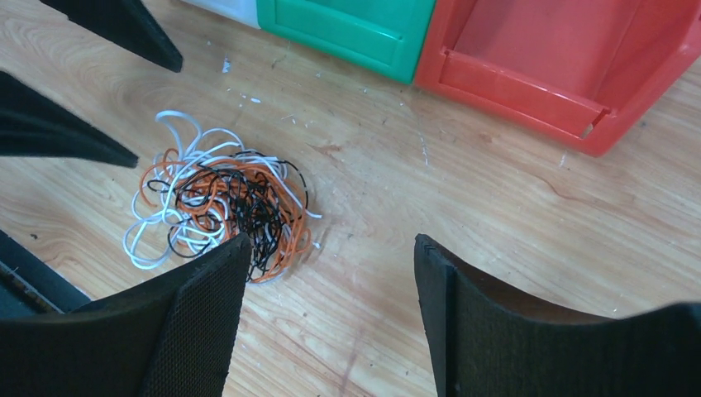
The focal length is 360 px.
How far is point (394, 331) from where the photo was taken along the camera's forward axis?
243mm

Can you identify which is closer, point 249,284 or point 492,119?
point 492,119

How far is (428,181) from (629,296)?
0.142m

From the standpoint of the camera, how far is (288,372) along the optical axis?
0.255 meters

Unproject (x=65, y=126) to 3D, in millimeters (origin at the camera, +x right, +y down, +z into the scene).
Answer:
(-130, -33, 163)

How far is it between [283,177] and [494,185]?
0.495 feet

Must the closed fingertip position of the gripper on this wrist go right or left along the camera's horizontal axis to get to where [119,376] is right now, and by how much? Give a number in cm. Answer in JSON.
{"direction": "left", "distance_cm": 3.5}

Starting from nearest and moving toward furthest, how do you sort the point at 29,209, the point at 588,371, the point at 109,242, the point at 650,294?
the point at 588,371 < the point at 650,294 < the point at 109,242 < the point at 29,209

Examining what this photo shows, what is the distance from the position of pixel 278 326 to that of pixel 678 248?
0.265 meters

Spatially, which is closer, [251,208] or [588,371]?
[588,371]

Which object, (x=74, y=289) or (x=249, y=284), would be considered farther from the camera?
(x=74, y=289)

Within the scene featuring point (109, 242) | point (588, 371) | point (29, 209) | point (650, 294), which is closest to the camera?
point (588, 371)

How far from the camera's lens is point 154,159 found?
0.974 ft

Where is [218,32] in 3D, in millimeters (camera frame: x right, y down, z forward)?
(-109, -139, 299)

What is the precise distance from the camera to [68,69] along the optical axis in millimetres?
328

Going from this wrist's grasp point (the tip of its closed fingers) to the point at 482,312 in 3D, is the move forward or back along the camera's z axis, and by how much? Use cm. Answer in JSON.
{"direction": "back", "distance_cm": 7.3}

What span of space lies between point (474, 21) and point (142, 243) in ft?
1.013

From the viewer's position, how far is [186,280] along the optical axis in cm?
9.2

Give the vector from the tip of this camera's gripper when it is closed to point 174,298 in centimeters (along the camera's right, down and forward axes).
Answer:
(-3.5, 0.4, -6.6)

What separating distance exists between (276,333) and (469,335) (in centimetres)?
20.5

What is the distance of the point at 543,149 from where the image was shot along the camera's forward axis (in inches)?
9.33

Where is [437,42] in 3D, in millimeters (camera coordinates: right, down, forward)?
(53, -89, 205)

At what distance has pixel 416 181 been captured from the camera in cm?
25.2

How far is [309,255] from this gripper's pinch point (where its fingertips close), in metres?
0.117

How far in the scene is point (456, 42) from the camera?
252mm

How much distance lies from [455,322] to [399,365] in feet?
0.548

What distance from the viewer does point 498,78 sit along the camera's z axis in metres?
0.205
